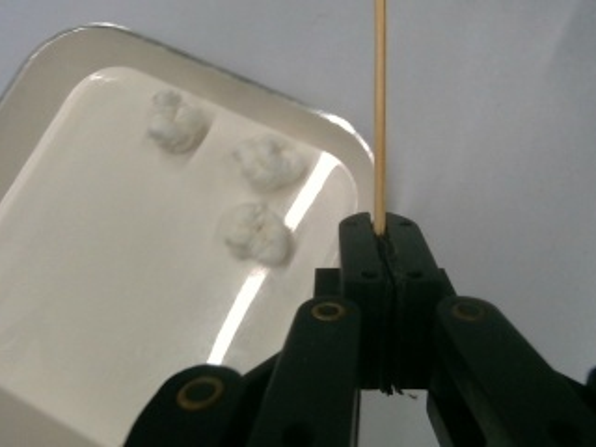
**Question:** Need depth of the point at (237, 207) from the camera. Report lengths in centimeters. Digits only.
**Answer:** 16.2

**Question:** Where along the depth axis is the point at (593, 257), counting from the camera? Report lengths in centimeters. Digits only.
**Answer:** 14.2

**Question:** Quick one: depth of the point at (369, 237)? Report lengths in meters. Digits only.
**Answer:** 0.095

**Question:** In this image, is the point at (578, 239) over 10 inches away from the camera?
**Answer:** Nope.

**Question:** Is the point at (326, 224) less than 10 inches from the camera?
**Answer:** Yep.

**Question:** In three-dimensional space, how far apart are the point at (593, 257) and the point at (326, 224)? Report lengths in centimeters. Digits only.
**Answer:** 10.1

